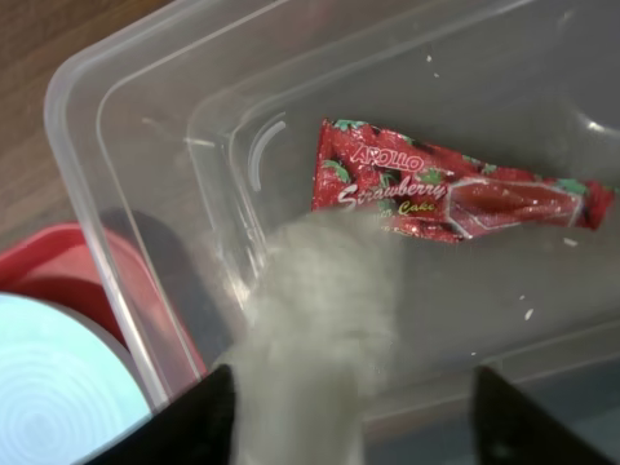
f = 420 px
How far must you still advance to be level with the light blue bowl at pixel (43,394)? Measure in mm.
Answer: It's 114 millimetres.
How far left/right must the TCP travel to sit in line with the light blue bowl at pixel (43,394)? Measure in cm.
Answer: It's 18.9 centimetres to the left.
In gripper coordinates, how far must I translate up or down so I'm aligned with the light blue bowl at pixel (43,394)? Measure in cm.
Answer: You'd move 12.3 centimetres down.
